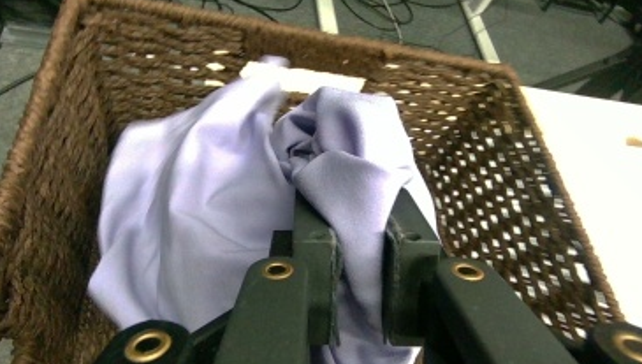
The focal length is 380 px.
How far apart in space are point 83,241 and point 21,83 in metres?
1.118

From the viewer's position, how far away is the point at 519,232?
23.8 centimetres

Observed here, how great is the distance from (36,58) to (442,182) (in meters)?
1.226

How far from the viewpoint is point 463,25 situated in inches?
68.94

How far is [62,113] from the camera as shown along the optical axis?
0.165 m

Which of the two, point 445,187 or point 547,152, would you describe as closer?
point 547,152

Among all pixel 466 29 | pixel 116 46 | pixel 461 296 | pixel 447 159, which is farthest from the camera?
pixel 466 29

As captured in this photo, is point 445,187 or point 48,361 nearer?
point 48,361

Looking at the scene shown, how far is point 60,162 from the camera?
16.7cm

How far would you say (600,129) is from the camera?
1.654 ft

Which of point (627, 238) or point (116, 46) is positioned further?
point (627, 238)

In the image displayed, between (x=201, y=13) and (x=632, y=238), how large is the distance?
448mm

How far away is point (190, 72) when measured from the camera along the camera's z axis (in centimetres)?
22.7

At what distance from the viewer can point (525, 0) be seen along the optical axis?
2049mm

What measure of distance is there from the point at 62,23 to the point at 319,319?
6.97 inches

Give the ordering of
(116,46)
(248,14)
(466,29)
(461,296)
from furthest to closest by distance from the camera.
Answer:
(466,29), (248,14), (116,46), (461,296)

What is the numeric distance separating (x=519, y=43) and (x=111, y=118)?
202.3cm

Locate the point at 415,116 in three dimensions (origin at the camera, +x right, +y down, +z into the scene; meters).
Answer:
(0.071, -0.049, 0.288)

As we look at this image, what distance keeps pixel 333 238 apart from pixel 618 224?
43.4 cm

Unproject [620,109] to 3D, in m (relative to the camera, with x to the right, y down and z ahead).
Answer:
(0.419, -0.101, 0.539)

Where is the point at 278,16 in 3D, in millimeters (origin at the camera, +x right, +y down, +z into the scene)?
(-158, -618, 1430)

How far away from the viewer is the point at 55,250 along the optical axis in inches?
6.55

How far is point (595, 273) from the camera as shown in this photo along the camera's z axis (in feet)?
0.616
